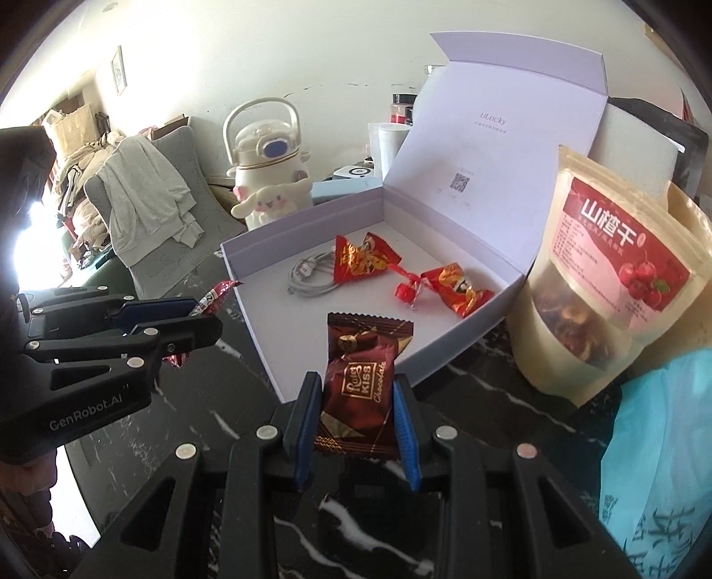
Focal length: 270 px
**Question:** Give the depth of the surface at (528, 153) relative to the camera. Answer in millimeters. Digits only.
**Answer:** 192

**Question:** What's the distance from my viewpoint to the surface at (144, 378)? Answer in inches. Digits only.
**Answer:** 3

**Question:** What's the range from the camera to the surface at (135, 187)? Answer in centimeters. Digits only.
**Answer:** 61

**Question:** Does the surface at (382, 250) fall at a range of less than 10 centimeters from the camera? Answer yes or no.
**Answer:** No

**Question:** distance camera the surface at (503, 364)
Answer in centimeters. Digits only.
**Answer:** 22

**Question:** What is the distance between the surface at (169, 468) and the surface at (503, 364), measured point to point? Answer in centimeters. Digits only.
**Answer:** 25

